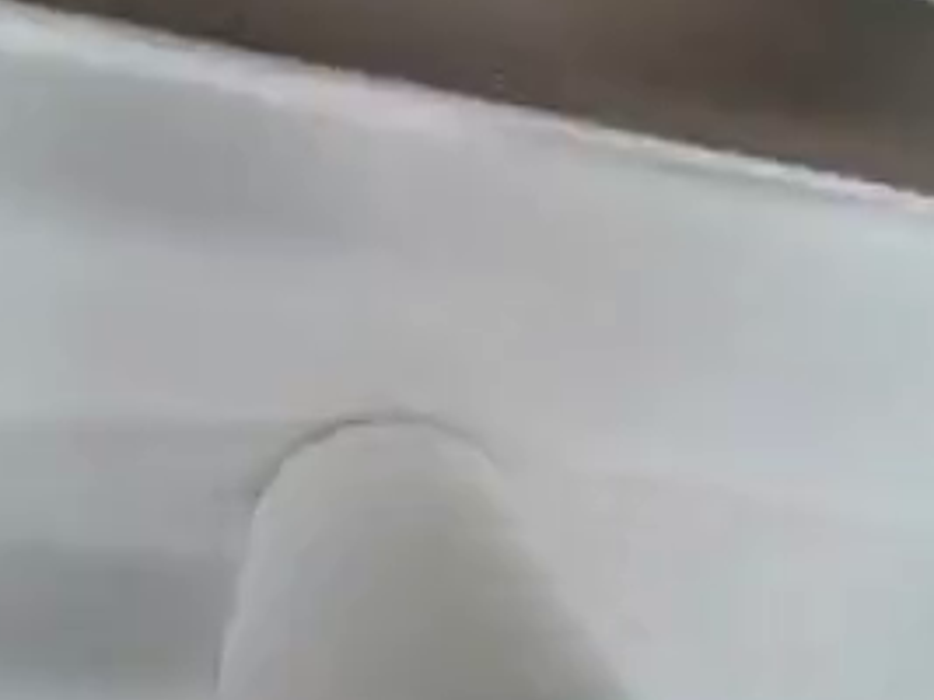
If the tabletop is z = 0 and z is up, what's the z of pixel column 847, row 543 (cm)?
0.0 centimetres
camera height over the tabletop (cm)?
23.2 centimetres
